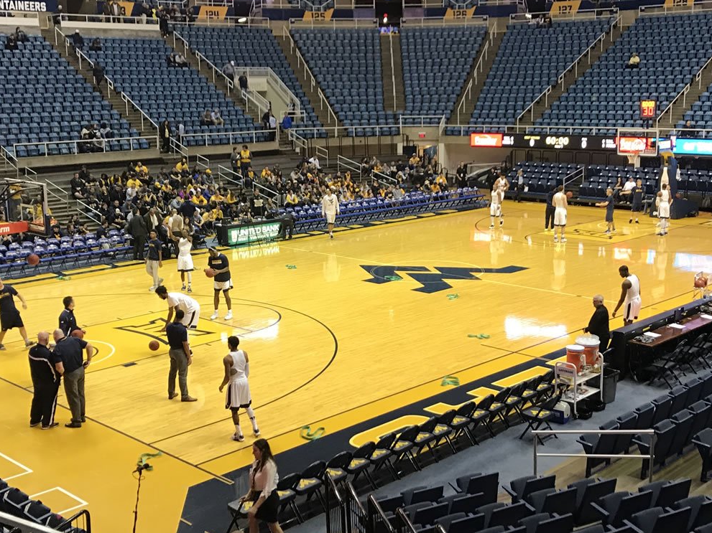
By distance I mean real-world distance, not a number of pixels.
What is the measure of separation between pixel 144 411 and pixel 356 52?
109 ft

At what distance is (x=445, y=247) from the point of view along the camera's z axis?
25.9 m

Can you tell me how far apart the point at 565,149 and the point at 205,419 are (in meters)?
26.2

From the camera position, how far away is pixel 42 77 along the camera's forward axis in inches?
1289

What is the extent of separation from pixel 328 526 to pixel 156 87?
98.4ft

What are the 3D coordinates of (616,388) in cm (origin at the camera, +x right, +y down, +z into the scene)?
(394, 184, 1351)

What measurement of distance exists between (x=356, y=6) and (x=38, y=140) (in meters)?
22.3

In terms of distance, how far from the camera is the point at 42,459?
37.5ft

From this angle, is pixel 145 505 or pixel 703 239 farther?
pixel 703 239

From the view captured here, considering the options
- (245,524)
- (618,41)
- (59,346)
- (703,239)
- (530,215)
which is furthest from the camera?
(618,41)

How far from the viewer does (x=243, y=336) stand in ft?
55.7

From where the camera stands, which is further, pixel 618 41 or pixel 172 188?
pixel 618 41

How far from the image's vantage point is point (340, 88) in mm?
41871

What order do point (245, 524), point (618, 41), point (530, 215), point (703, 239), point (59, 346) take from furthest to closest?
point (618, 41) → point (530, 215) → point (703, 239) → point (59, 346) → point (245, 524)

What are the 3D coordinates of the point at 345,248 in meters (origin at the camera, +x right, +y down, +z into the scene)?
(-0.29, -0.52, 26.34)

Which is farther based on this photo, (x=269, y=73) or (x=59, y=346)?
(x=269, y=73)

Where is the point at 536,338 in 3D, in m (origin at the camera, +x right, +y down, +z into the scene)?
(3.29, 1.32, 16.36)

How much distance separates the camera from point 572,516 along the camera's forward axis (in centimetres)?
786

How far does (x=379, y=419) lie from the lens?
12.7 m

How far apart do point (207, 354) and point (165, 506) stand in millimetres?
6008

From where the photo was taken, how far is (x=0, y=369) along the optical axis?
50.0 ft

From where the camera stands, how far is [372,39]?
44.5 meters

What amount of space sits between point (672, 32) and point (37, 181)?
2707 centimetres
